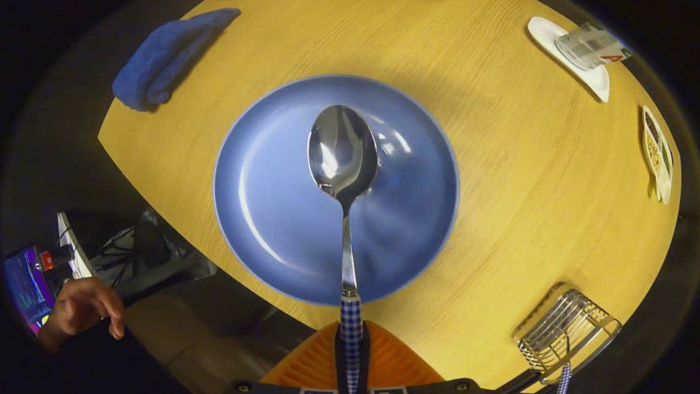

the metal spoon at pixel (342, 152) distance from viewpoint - 0.153 meters.
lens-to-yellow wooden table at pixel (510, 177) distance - 0.184 meters.
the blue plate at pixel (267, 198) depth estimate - 0.210 meters.
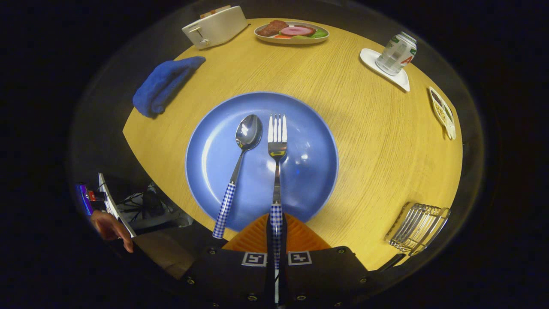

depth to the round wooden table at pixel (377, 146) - 0.180 meters.
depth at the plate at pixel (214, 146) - 0.189 meters.
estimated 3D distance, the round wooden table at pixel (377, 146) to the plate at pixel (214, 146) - 0.248 meters.
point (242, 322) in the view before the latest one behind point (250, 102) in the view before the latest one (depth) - 0.072 meters.
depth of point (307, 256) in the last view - 0.062 meters.
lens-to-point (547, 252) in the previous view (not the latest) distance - 0.178 meters.
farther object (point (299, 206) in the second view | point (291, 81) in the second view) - Point (291, 81) in the second view.
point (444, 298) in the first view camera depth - 0.202 meters.
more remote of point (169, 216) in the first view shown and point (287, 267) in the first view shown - Point (169, 216) in the first view shown.
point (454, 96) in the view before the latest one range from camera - 0.188 meters.
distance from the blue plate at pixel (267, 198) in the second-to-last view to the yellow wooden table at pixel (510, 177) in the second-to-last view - 0.221 meters.
